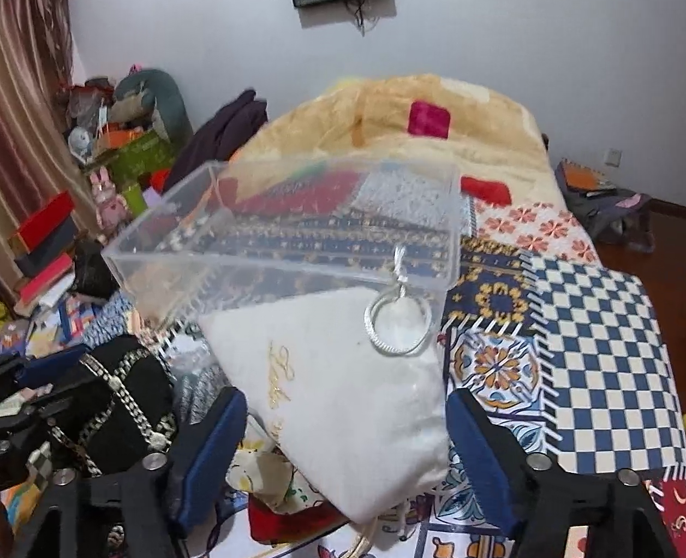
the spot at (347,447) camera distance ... 110 mm
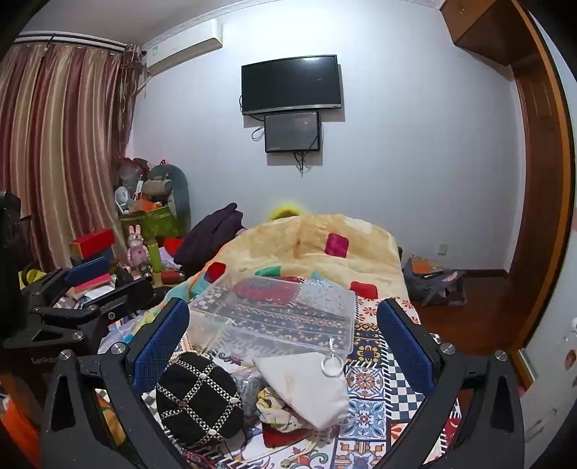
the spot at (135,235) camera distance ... 1067 mm
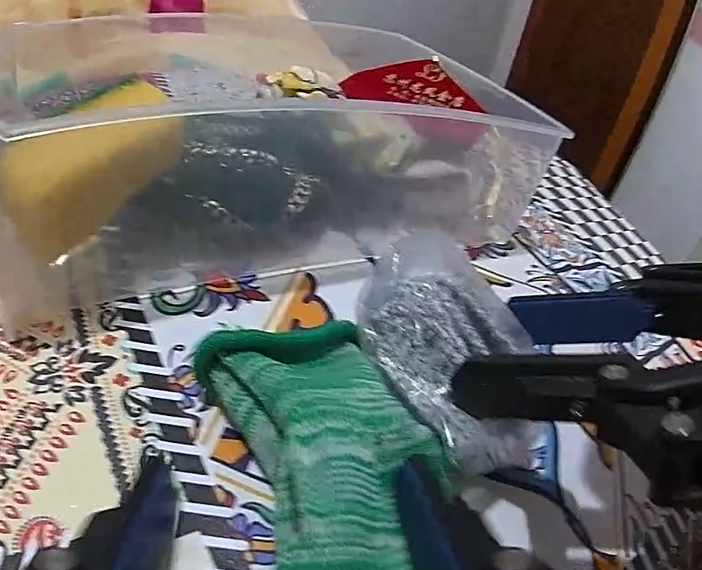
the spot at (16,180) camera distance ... 108 mm
